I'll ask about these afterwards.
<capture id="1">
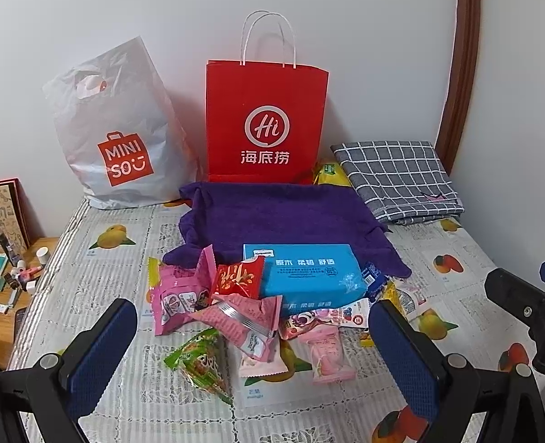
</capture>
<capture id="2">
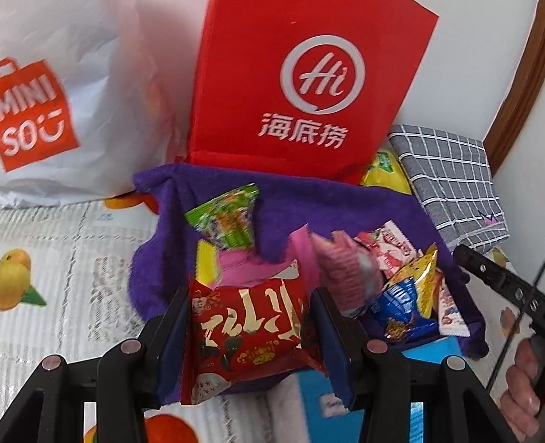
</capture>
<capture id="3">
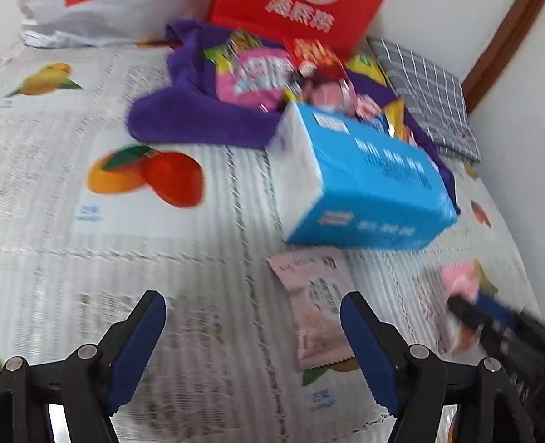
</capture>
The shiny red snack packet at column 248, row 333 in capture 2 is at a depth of 93 mm.
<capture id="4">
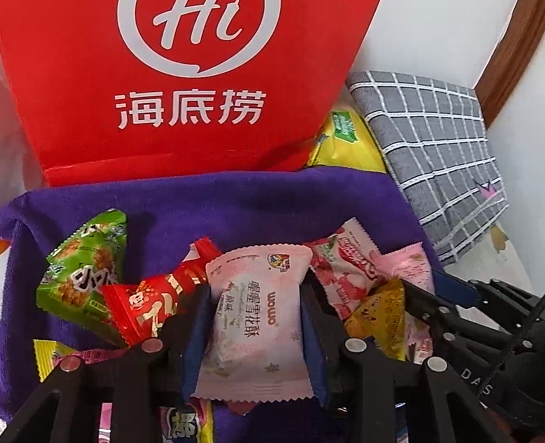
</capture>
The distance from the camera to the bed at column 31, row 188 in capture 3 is 130 mm.
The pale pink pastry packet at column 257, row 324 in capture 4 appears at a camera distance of 101 mm.
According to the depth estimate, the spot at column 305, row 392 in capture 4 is 93 mm from the camera.
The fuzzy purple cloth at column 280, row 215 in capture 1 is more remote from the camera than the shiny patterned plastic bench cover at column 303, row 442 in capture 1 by 322 mm.
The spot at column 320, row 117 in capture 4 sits 208 mm from the camera.
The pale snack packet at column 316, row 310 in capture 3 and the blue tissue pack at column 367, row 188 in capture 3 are 79 mm apart.
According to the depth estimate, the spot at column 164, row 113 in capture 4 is 155 mm from the camera.
